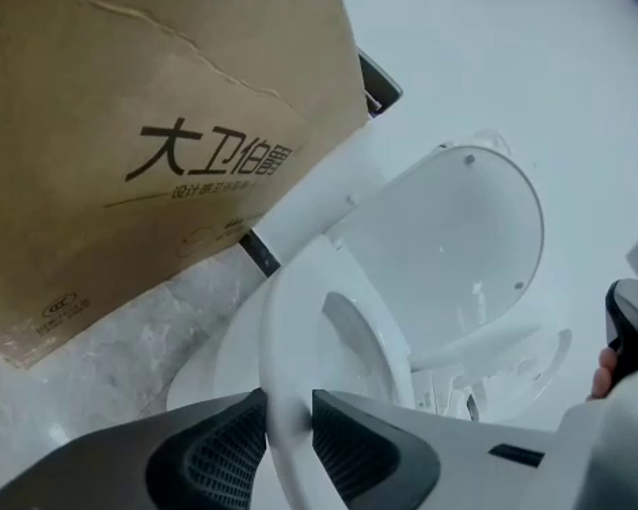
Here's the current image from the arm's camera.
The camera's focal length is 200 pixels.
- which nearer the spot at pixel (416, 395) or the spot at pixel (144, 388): The spot at pixel (144, 388)
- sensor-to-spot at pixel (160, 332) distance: 38.5 centimetres
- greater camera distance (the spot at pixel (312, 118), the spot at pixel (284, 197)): The spot at pixel (284, 197)
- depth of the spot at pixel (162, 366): 34.6 centimetres
